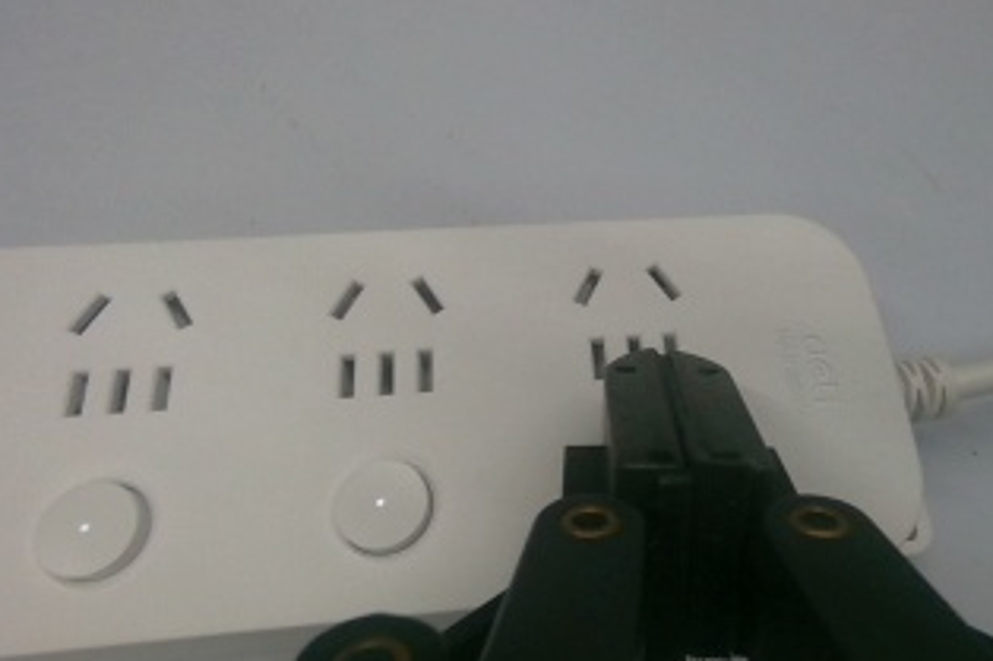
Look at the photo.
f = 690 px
(1) Any idea how wide the round button @ x=381, y=501 is?
Solution: About 1.4 cm.
(2) distance camera the round button @ x=381, y=501
Solution: Depth: 10.5 cm.
